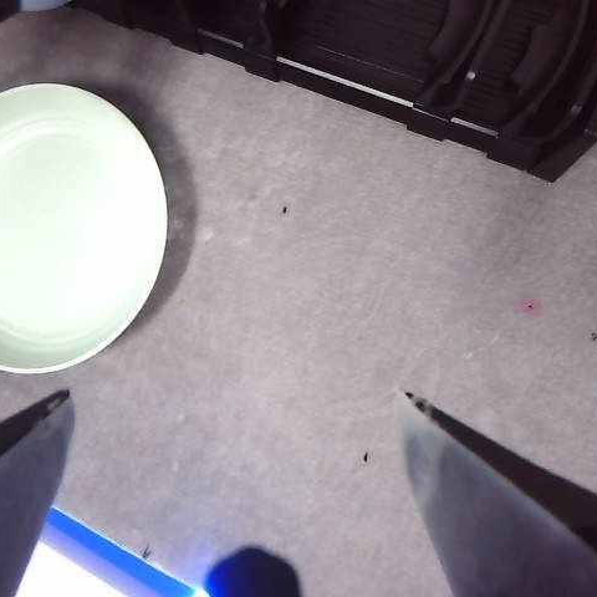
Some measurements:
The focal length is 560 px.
Prompt: If the rack at (x=422, y=64) were shoved to the left across the picture, would it head toward the middle or the edge?
Response: the middle

Prompt: Which way, left or right, is the wrong direction to pan the camera to centre the green plate at (x=37, y=224)?
Response: right

Prompt: To tow the green plate at (x=37, y=224) closer to the centre of the photo, which side of it should the rope be tied to, right or left?
Response: right

